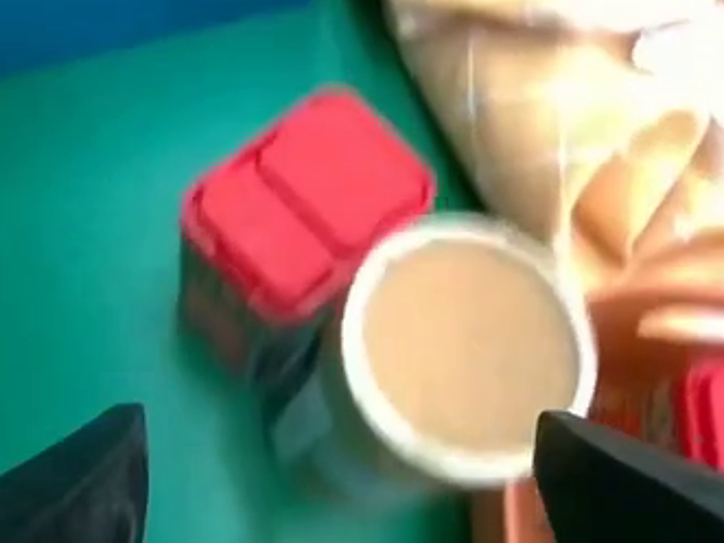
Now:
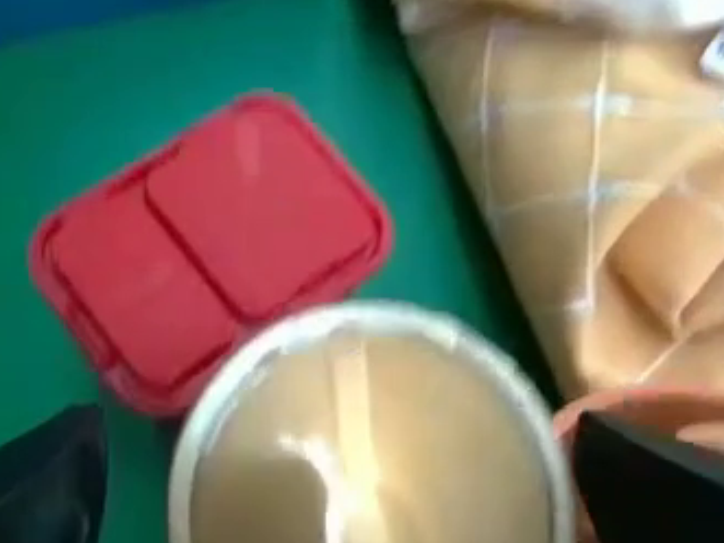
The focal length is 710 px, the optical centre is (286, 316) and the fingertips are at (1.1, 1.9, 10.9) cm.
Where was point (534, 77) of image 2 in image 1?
[507, 72]
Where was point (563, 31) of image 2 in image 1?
[524, 36]
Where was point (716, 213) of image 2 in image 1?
[651, 170]
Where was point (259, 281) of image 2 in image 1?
[349, 222]
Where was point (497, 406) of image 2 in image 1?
[539, 289]
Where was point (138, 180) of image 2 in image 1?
[252, 156]
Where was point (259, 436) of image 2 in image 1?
[383, 313]
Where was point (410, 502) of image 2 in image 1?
[484, 362]
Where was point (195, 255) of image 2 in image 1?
[301, 207]
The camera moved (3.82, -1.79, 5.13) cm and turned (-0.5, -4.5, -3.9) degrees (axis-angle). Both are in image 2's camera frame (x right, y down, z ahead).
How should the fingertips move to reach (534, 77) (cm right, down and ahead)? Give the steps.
Same point in image 1: (507, 72)
Lens distortion: small
Corrected for the turn = (507, 72) rotated by (0.5, 4.5, 3.9) degrees = (588, 76)
Shift in x = 588 − 534 = 54 px
Pixels from centre = 588 − 286 = 302 px
Depth = (focal length × move right − pixels from centre × move ahead) / shift = (710 × 3.82 − 302 × 5.13) / 54 = (2712.2 − 1549.26) / 54 = 1162.94 / 54 = 21.5 cm
Right of the camera = (x − centre x) × depth / focal length = (534 − 286) × 21.5 / 710 = 7.5 cm
Down from the camera = (y − centre y) × depth / focal length = (77 − 316) × 21.5 / 710 = -7.2 cm
From the fingertips = (right, down, depth) − fingertips = (7.5, -7.2, 21.5) − (1.1, 1.9, 10.9) = (6.4, -9.1, 10.6) cm
Between the fingers? no
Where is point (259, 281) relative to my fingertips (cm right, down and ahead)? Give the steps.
Same point in image 1: (349, 222)
Lens distortion: small
Corrected for the turn = (349, 222) rotated by (0.5, 4.5, 3.9) degrees = (412, 221)
Shift in x = 412 − 259 = 153 px
Pixels from centre = 412 − 286 = 126 px
Depth = (focal length × move right − pixels from centre × move ahead) / shift = (710 × 3.82 − 126 × 5.13) / 153 = (2712.2 − 646.38) / 153 = 2065.82 / 153 = 13.5 cm
Right of the camera = (x − centre x) × depth / focal length = (259 − 286) × 13.5 / 710 = -0.5 cm
Down from the camera = (y − centre y) × depth / focal length = (281 − 316) × 13.5 / 710 = -0.7 cm
From the fingertips = (right, down, depth) − fingertips = (-0.5, -0.7, 13.5) − (1.1, 1.9, 10.9) = (-1.6, -2.6, 2.6) cm
Between the fingers? no
